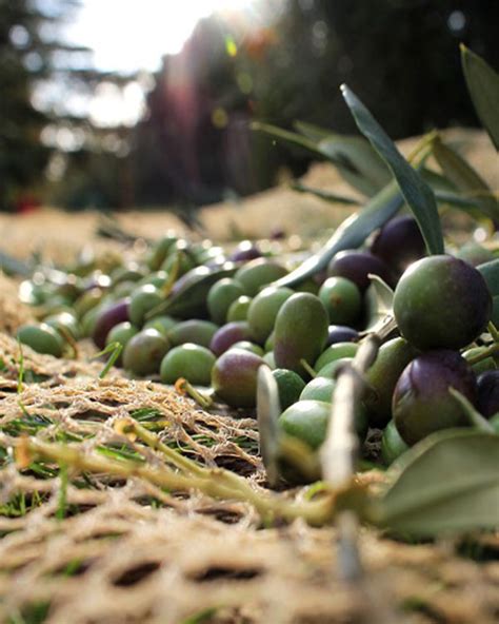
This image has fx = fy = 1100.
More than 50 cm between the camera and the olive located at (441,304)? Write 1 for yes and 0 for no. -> 0
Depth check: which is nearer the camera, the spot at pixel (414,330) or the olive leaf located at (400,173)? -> the spot at pixel (414,330)
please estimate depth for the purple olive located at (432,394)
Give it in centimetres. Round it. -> 19 cm
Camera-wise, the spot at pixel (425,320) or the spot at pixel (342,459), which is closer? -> the spot at pixel (342,459)
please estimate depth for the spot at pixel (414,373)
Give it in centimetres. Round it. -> 20 cm
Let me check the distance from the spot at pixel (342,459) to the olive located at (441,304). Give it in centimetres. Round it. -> 6 cm
